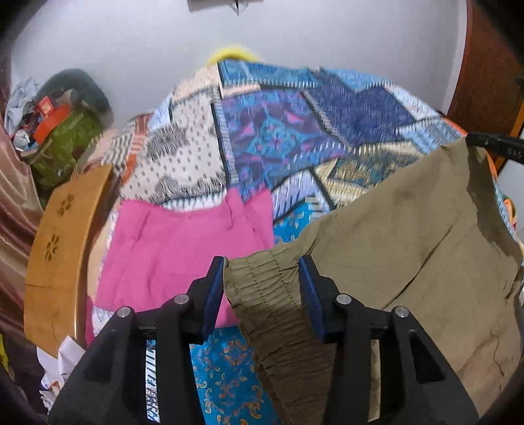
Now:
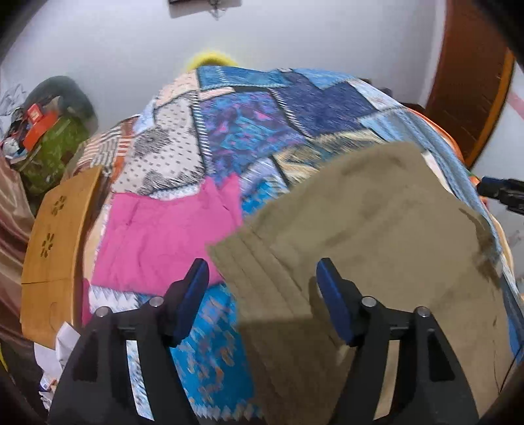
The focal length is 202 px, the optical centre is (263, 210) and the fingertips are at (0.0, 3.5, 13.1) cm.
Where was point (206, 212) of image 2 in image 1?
[229, 233]
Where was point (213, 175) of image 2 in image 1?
[237, 185]
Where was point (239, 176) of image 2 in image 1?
[271, 191]
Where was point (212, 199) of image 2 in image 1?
[236, 216]
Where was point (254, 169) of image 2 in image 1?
[289, 184]
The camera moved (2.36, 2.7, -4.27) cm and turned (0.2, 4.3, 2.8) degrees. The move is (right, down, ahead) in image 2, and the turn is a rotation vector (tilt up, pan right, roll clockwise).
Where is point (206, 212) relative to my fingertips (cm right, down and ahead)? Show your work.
Match in image 1: (229, 233)
Lens distortion: small
Corrected for the turn = (229, 233) rotated by (-0.2, -4.3, -2.8) degrees = (214, 236)
Disparity in y = 236 - 212 = 24 px
Pixels from centre = 236 - 210 = 26 px
Depth = (focal length * move down - pixels from centre * move ahead) / disparity = (202 * 2.7 - 26 * (-4.27)) / 24 = (545.4 - (-111.02)) / 24 = 656.42 / 24 = 27.4 cm
Right of the camera ≈ -7.9 cm
Down from the camera ≈ 0.3 cm
From the fingertips = (right, down, depth) - fingertips = (-7.9, 0.3, 27.4) - (0.0, 3.5, 13.1) = (-7.9, -3.2, 14.3) cm
Would closing now pinch that exact spot? no
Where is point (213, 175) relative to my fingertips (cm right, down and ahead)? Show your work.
Match in image 1: (237, 185)
Lens distortion: too large to triangulate
Depth by eye ≈ 35.3 cm
Right of the camera ≈ -9.0 cm
Down from the camera ≈ -6.4 cm
From the fingertips = (right, down, depth) - fingertips = (-9.0, -6.4, 35.3) - (0.0, 3.5, 13.1) = (-9.0, -9.9, 22.2) cm
Would closing now pinch that exact spot? no
